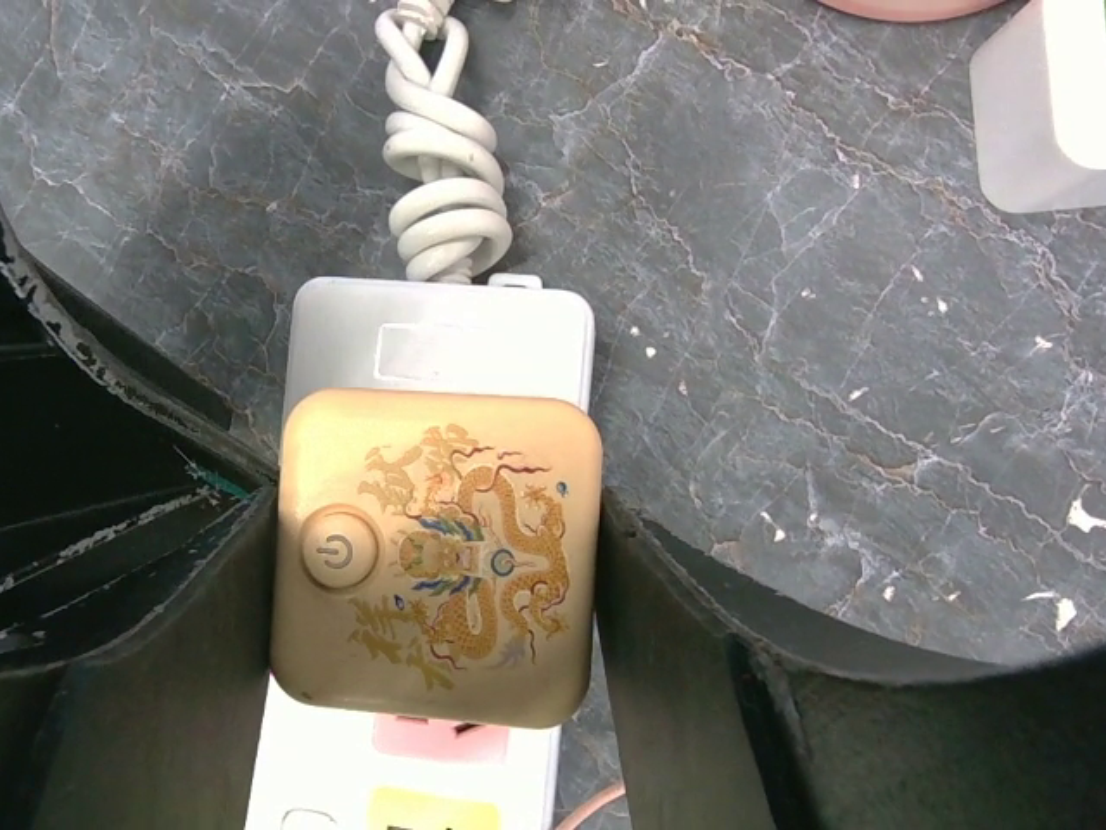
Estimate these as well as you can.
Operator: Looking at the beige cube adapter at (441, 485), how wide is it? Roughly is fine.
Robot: 2 inches.
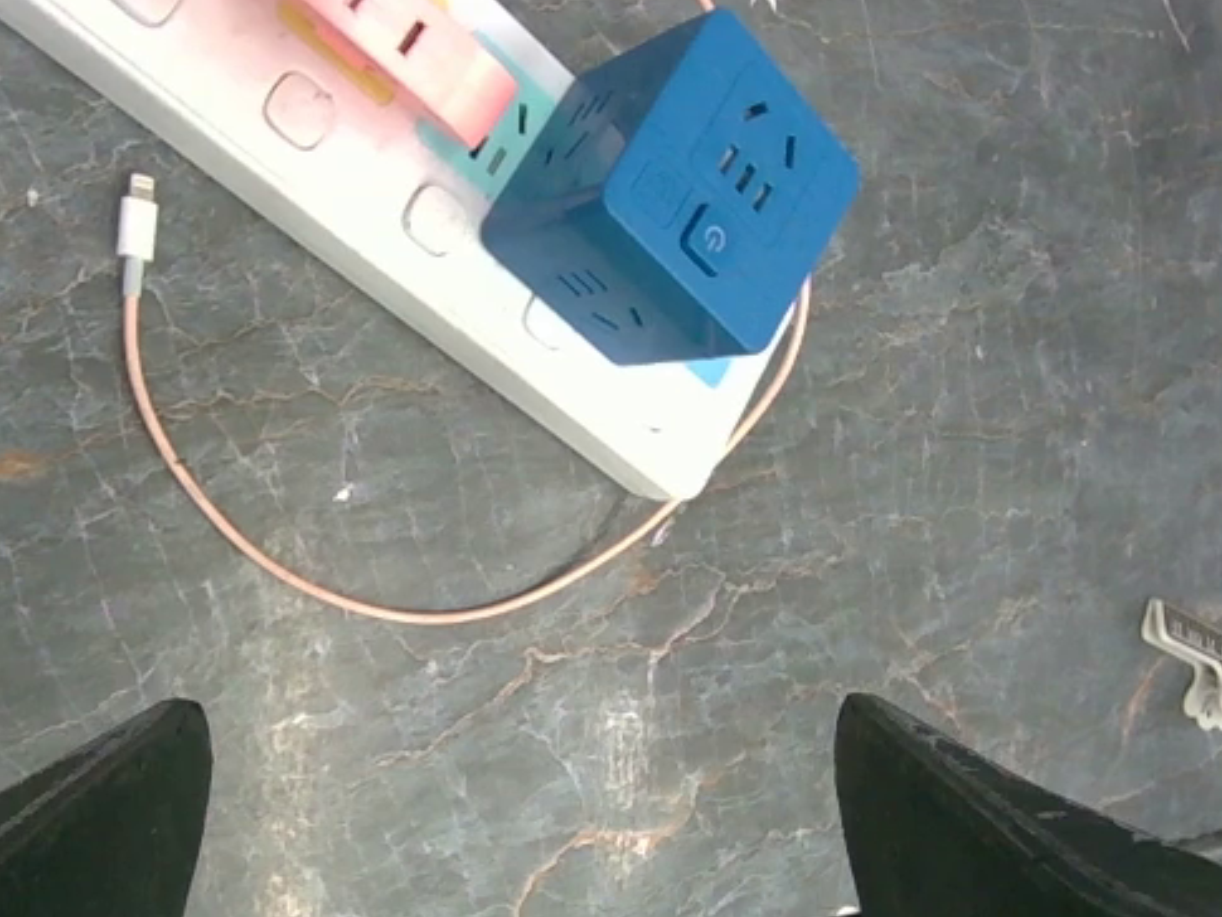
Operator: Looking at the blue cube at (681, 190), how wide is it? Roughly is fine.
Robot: 3 inches.
